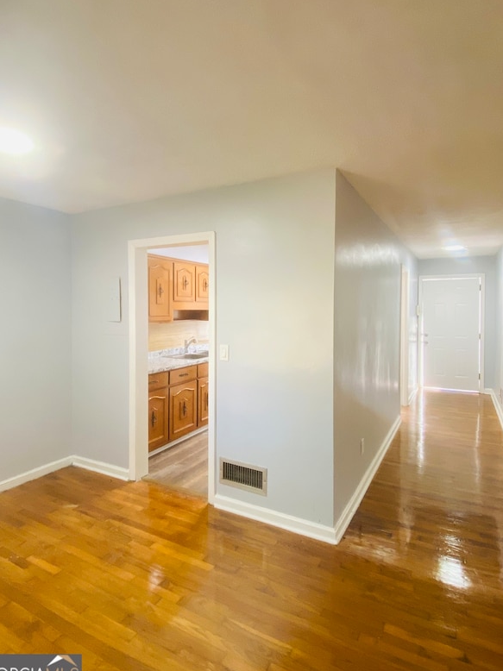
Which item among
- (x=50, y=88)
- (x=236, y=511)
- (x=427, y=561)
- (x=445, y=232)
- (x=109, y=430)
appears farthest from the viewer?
(x=445, y=232)

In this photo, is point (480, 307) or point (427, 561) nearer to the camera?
point (427, 561)

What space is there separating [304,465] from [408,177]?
2011mm

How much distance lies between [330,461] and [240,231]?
166 centimetres

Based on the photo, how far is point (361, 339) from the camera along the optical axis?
3073mm

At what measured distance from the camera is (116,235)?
3278 millimetres

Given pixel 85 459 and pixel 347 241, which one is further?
pixel 85 459

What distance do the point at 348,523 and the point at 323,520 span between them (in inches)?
11.5

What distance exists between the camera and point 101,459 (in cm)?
352

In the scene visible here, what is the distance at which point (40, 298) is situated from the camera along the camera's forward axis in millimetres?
3332

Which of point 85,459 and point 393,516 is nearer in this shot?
point 393,516

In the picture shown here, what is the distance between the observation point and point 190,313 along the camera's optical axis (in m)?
5.11

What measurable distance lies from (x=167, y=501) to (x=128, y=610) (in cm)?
108

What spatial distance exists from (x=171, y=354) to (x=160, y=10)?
4.17 m

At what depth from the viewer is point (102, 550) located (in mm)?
2378

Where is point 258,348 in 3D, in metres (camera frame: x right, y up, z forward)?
(0.05, -0.08, 2.66)

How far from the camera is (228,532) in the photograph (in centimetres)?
258

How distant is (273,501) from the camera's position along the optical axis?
2669 mm

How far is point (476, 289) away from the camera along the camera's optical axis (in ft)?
22.2

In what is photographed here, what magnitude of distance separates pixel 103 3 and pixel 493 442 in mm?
5024

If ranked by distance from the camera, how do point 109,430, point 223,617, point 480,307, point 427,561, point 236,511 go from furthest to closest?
point 480,307 > point 109,430 > point 236,511 > point 427,561 > point 223,617

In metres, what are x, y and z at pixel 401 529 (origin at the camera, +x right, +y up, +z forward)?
(1.02, -1.31, 2.65)

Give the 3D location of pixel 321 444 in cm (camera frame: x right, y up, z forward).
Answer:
(45, -70, 247)
